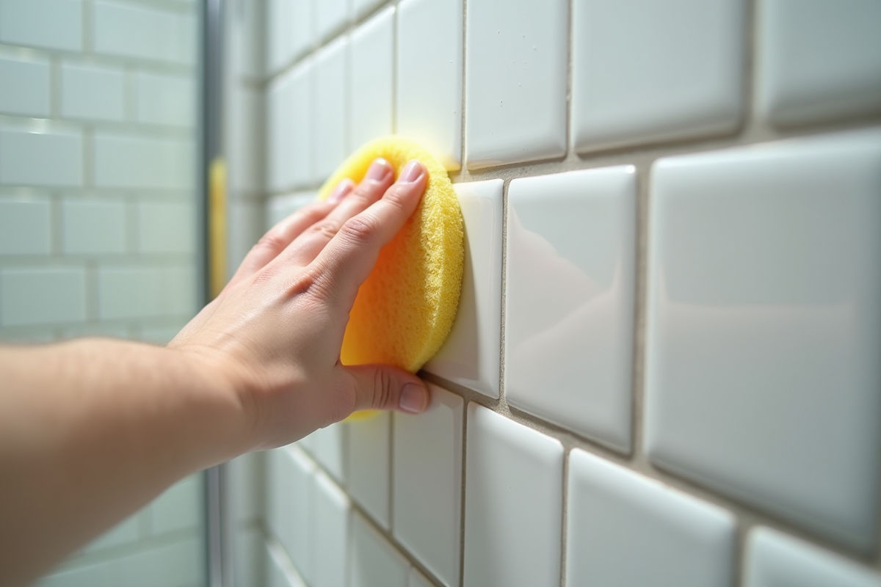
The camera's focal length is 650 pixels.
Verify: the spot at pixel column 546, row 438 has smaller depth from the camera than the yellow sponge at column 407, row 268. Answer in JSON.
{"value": true}

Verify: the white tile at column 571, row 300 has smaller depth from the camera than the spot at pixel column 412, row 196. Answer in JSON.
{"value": true}

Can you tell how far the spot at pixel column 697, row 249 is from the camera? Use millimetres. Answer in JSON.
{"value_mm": 225}

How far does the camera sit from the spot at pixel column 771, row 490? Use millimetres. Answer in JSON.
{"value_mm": 209}

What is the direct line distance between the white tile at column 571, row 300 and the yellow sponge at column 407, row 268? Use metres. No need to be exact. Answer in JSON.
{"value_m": 0.10}

